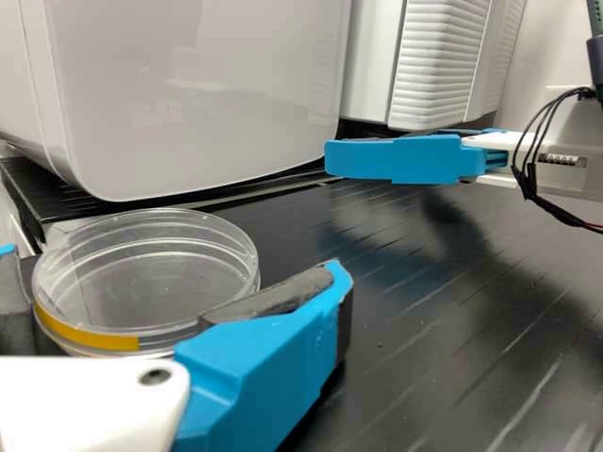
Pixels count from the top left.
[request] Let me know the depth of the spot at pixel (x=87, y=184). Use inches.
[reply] 10.2 inches from the camera.
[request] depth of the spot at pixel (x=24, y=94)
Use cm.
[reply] The spot at pixel (x=24, y=94) sits about 25.9 centimetres away.
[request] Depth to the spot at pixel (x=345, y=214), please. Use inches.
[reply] 12.8 inches from the camera.
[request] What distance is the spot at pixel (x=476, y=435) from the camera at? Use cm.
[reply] Maybe 14.4 centimetres.
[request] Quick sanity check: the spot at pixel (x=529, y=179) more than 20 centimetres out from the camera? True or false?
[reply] True
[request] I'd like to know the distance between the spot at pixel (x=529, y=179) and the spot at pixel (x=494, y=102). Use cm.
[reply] Estimated: 43.1 centimetres.
